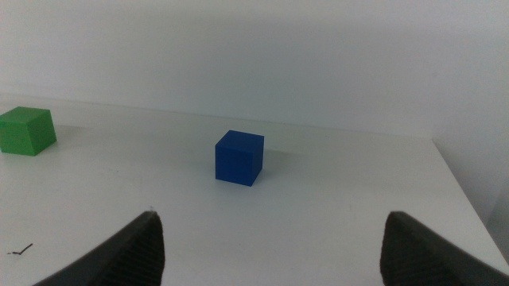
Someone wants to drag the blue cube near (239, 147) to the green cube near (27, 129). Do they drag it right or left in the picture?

left

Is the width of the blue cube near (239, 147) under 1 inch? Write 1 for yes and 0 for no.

0

